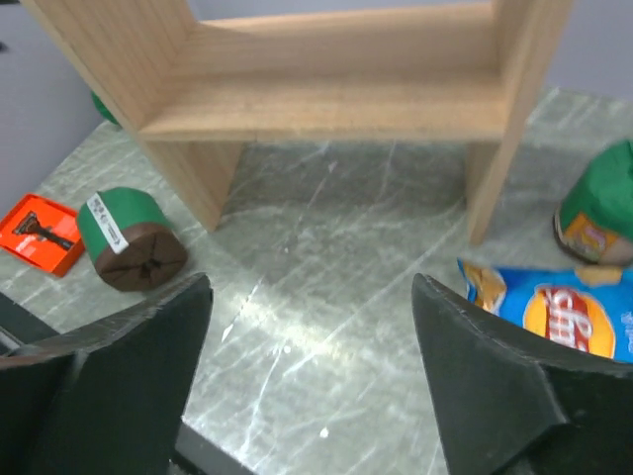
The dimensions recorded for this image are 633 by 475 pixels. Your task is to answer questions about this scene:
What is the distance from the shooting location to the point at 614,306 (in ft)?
1.39

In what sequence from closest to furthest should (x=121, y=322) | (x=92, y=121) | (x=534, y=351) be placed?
(x=534, y=351)
(x=121, y=322)
(x=92, y=121)

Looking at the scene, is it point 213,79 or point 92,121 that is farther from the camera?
point 92,121

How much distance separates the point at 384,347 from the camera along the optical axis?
47.4 cm

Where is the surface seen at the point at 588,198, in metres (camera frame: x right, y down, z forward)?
(0.287, -0.040, 0.417)

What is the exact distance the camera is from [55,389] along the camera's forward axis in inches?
2.61

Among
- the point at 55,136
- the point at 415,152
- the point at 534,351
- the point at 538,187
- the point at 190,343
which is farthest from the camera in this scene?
the point at 55,136

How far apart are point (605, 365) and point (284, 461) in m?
0.44

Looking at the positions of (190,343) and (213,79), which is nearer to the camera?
(190,343)

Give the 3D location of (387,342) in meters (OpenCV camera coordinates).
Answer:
(0.077, 0.132, 0.476)

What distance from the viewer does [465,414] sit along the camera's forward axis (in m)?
0.10

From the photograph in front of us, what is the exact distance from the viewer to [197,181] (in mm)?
543

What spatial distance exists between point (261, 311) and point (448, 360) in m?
0.44

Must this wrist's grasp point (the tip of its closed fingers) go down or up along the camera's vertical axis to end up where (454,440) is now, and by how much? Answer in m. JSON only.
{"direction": "down", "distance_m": 0.036}

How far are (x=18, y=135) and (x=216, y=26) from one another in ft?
1.52

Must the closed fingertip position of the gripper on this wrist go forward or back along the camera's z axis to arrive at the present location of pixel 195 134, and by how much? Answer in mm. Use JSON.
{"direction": "forward", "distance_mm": 259}

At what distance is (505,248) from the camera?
51.2cm

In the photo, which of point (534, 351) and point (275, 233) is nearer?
point (534, 351)

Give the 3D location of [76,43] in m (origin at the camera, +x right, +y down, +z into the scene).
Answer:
(-0.217, -0.169, 0.337)

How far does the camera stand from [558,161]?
56.6 cm

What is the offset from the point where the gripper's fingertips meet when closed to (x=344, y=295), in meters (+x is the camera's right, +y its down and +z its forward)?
(0.033, 0.061, 0.367)

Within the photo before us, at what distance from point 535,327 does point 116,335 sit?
0.44 meters

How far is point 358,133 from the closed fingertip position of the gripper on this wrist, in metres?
0.25

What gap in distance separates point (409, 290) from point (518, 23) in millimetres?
314

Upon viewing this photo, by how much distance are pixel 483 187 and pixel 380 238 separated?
164 millimetres

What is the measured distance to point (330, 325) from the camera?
0.50 m

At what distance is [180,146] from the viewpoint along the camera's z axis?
49.5 centimetres
